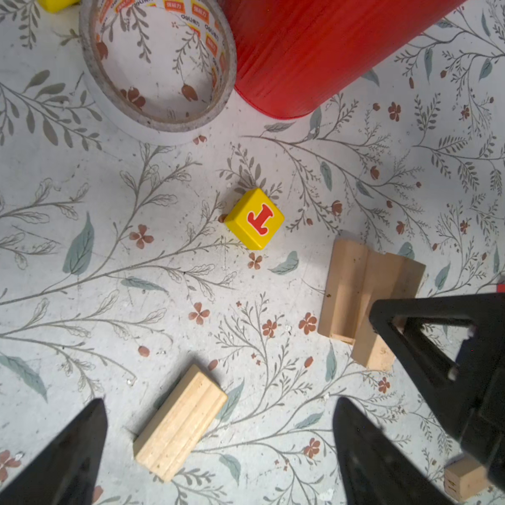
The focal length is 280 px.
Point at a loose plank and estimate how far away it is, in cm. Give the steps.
Pixel: (179, 428)
Edge pixels: (159, 408), (200, 438)
Apparent size = √((200 - 159)² + (438 - 408)²) = 51 px
Physical size ≈ 3.3 cm
Distance = focal length · physical size / apparent size = 280 · 3.3 / 51 = 18.1 cm
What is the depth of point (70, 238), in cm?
16.9
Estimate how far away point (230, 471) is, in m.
0.208
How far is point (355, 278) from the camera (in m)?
0.228
